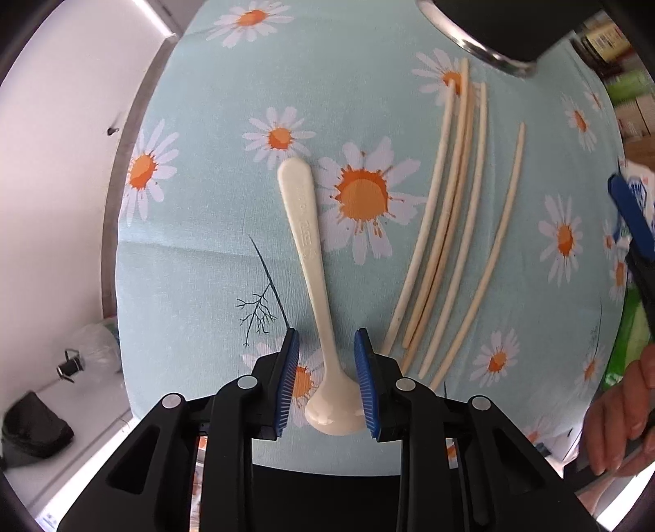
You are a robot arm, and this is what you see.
The spot at 294,220 sits 12.0 centimeters from the camera.
The depth at the spot at 353,373 is 13.1 centimeters.
The distance of the spot at 471,442 from the spot at 379,145 is about 13.4 centimeters.
The spot at 225,306 has a depth from the camera of 12.7 centimeters.
Taking the spot at 379,145 as the reference, the spot at 276,468 is farther away by 2.3 centimeters.
From where the picture was taken, the spot at 404,427 is about 6.4 centimeters away.
The distance from the camera to the spot at 471,442 is 5.3 centimeters.
